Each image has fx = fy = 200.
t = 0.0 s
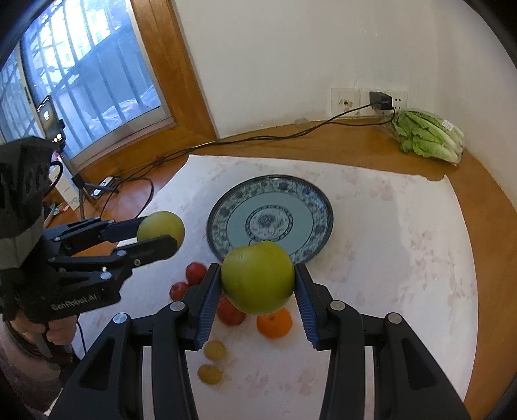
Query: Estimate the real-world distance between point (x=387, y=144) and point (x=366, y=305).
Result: approx. 14.7 inches
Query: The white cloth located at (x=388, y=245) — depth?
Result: approx. 8.7 inches
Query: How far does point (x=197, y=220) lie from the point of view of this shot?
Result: approx. 12.6 inches
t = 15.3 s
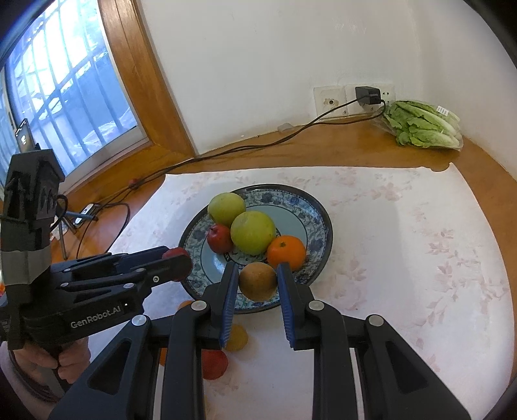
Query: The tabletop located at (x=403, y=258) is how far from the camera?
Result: approx. 6.4 inches
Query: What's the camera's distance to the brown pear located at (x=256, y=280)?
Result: approx. 4.6 inches
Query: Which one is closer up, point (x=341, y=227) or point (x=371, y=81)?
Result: point (x=341, y=227)
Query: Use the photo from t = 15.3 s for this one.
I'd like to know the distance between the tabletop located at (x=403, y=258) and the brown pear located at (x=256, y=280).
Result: approx. 6.1 inches
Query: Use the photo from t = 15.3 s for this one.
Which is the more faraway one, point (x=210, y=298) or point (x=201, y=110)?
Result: point (x=201, y=110)
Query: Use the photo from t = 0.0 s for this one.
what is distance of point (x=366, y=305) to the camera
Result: approx. 7.2 inches
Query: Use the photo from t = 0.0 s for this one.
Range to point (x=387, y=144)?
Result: approx. 14.7 inches
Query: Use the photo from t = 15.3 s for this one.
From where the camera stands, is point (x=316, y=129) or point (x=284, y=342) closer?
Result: point (x=284, y=342)
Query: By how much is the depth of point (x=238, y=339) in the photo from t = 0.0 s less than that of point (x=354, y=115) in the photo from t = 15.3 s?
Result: 10.2 inches
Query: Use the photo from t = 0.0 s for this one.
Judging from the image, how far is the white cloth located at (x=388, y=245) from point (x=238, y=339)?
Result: approx. 8.6 inches
